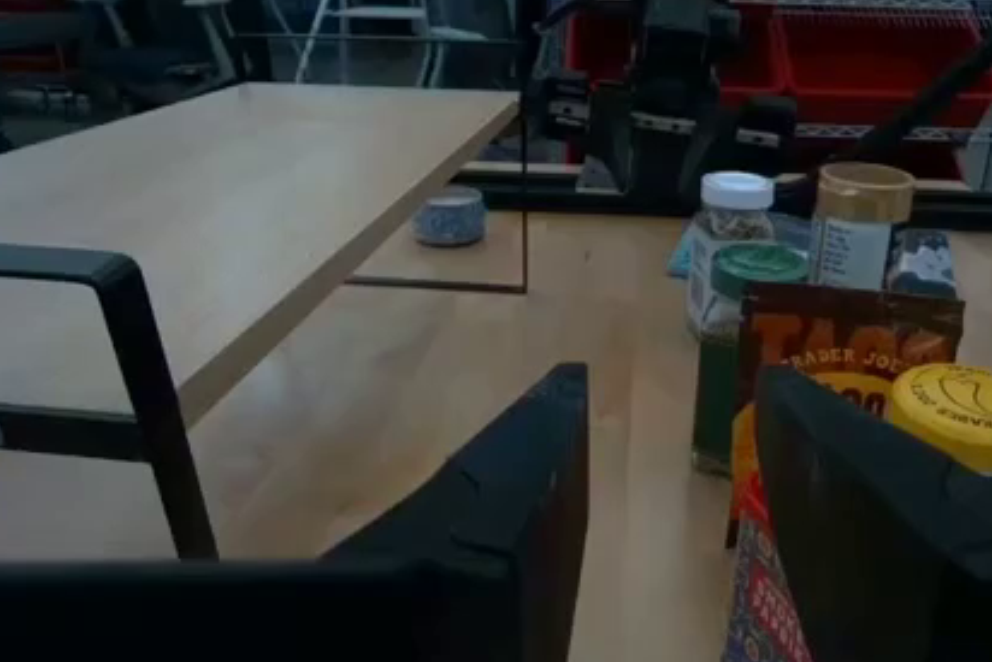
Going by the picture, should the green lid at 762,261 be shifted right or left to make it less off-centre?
left
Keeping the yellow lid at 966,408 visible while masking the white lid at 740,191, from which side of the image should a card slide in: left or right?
left
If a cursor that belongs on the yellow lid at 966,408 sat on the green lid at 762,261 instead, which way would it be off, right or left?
left
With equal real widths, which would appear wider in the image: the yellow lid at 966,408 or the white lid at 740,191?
the yellow lid
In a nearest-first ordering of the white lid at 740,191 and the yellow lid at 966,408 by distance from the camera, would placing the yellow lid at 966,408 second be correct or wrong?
wrong
